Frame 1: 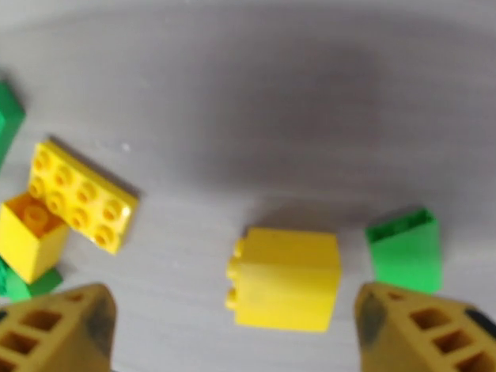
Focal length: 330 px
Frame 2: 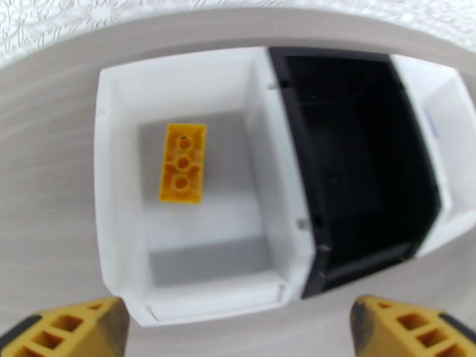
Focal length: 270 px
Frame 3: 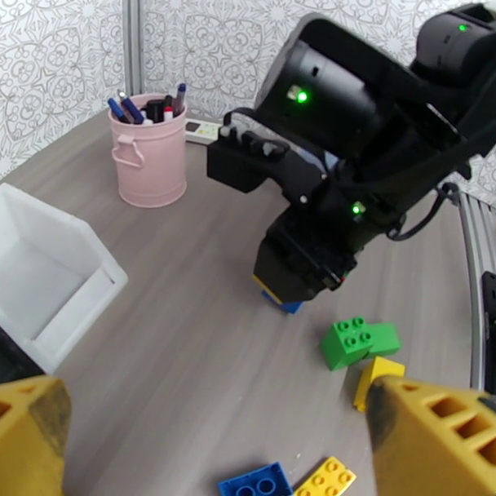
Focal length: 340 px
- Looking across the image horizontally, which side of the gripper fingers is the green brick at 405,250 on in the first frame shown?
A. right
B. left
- A
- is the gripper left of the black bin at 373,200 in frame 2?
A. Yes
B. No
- A
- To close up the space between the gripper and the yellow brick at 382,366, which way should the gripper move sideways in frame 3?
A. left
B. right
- B
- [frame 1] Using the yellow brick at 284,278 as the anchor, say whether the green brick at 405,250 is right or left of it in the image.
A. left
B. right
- B
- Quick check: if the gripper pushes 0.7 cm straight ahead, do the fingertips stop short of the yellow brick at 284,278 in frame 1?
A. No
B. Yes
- B
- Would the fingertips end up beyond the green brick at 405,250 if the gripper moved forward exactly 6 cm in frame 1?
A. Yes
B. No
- A
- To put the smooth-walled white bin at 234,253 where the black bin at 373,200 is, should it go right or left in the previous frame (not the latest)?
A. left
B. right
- B
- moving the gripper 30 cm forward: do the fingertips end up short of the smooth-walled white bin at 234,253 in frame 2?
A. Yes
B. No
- B
